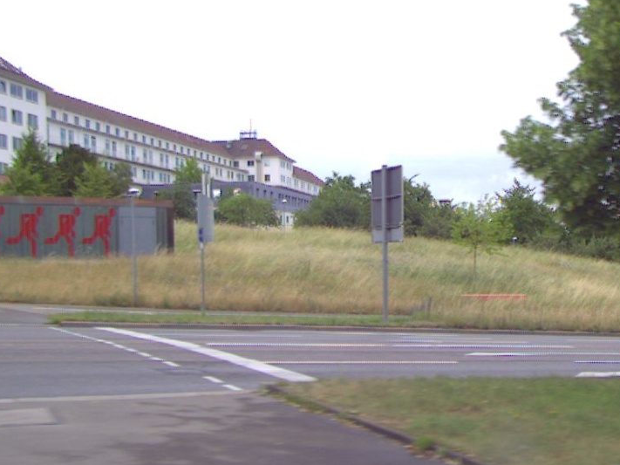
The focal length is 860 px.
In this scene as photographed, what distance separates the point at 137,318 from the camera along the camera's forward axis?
2286 cm

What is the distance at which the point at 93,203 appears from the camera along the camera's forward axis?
141ft

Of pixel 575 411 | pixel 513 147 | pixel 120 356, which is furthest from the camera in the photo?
pixel 120 356

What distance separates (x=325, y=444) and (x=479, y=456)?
1.28 m

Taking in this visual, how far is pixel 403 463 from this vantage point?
6.43m

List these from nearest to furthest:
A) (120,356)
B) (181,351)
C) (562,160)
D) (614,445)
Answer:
(614,445) → (562,160) → (120,356) → (181,351)

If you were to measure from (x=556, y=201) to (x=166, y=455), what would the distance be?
6.03m

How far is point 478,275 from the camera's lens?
4290 cm

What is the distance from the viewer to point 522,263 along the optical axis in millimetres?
47524

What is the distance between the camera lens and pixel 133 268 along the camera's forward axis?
3482cm

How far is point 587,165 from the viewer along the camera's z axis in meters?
9.81

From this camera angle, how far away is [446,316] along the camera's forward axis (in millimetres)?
28263

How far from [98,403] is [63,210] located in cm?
3549

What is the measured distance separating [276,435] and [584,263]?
51.9 m

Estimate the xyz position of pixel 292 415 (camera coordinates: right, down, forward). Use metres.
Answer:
(-0.15, 1.66, 8.00)

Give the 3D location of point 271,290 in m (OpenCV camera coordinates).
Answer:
(-1.42, 2.18, 33.21)

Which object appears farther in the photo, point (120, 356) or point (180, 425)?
point (120, 356)

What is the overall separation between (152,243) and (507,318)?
15.8 metres

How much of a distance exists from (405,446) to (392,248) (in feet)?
128

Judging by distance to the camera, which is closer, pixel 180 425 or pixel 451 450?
pixel 451 450

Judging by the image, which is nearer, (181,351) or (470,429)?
(470,429)

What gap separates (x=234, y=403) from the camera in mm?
8643

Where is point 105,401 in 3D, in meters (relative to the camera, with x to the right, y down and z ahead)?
(-2.03, 1.62, 8.57)
